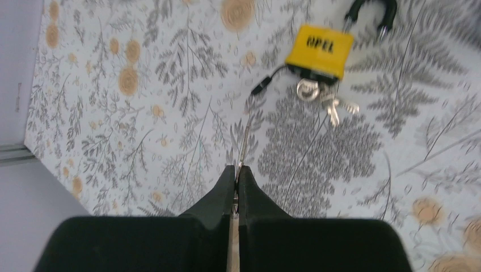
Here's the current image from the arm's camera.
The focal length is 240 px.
Q1. check: width of the yellow lock < 2cm?
A: No
B: Yes
A1. A

Q2. please estimate depth for the yellow lock
A: 80.0cm
B: 39.1cm
C: 19.1cm
A2. C

